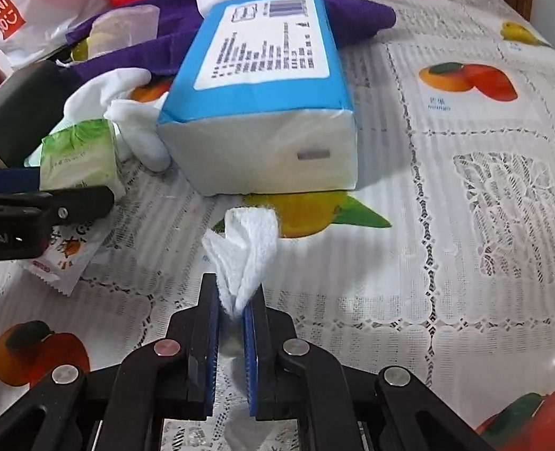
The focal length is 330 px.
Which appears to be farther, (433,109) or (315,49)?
(433,109)

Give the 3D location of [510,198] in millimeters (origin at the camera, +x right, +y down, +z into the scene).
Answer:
(129, -11, 146)

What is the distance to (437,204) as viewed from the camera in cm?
15.3

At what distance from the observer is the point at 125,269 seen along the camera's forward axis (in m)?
0.157

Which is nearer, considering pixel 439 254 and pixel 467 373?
pixel 467 373

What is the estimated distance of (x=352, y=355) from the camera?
4.72 inches

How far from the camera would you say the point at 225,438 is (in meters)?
0.106

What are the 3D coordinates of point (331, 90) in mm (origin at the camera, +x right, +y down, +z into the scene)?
(24, -55, 127)

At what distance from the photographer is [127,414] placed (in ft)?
0.168

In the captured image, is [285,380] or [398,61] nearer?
[285,380]

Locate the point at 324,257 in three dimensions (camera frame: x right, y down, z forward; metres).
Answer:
(0.021, 0.015, 0.147)

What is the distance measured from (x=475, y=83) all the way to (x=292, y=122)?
17.7cm

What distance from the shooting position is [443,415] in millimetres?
55

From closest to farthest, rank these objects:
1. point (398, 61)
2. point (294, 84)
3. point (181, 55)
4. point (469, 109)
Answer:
point (294, 84) → point (469, 109) → point (398, 61) → point (181, 55)

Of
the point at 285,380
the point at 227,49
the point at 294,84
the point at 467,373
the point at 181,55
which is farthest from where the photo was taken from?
the point at 181,55

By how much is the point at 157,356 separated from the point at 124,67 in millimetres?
280

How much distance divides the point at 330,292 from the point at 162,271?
8.1 cm

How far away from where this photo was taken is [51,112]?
248 millimetres

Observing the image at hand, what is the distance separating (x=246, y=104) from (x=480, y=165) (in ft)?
0.444

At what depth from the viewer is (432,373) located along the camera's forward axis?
0.110 meters

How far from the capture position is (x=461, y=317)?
12.0cm

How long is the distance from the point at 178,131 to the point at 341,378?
0.118 m

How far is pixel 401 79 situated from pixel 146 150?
18.8 centimetres
